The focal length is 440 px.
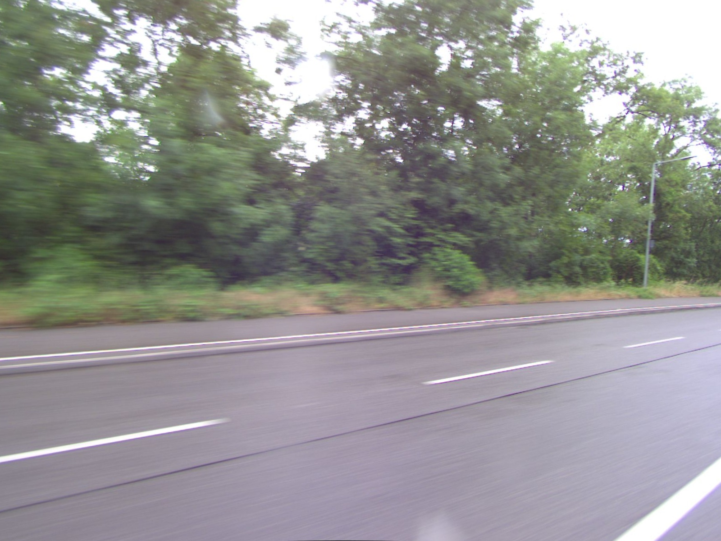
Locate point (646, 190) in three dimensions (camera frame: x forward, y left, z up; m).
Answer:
(31.45, -19.77, 5.32)

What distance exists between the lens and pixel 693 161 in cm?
3501

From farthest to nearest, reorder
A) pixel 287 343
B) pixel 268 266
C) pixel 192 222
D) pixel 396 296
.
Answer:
pixel 268 266, pixel 396 296, pixel 192 222, pixel 287 343

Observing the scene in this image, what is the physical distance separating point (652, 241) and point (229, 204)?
101ft

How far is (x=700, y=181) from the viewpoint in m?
31.5

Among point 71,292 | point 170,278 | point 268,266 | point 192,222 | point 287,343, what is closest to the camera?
point 287,343

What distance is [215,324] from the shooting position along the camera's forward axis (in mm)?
9474

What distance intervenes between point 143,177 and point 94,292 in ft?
10.9

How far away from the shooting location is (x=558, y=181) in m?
24.2

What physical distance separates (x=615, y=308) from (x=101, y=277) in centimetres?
1723

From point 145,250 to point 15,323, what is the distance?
152 inches

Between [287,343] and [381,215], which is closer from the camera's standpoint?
[287,343]

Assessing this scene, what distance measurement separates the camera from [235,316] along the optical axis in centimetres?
1050

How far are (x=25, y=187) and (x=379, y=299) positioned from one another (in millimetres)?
9744

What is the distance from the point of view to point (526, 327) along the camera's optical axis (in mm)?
11793

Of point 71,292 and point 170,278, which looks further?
point 170,278

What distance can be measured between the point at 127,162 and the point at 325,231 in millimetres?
5950

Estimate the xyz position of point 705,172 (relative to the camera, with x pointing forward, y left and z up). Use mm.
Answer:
(36154, -27342, 7424)

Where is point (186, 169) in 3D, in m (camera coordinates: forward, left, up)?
(12.02, 4.77, 2.65)

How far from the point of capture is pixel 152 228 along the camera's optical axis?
11699 millimetres

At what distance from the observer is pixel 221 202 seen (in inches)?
456

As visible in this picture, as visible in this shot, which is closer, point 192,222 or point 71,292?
point 71,292

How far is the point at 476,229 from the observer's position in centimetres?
1846
